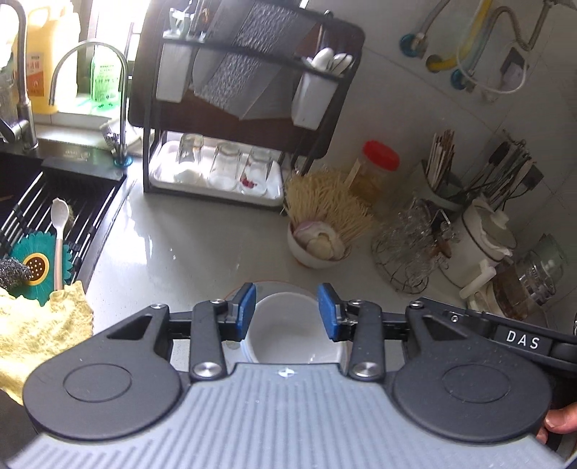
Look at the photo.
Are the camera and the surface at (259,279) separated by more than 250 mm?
Yes.
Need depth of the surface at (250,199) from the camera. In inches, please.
Approx. 21 in.
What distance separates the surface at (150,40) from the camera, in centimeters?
Approx. 33 cm.
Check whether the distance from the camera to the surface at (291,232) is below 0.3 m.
No.
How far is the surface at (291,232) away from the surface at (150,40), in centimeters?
Approx. 42 cm.
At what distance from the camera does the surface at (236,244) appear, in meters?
Approx. 0.47 m.
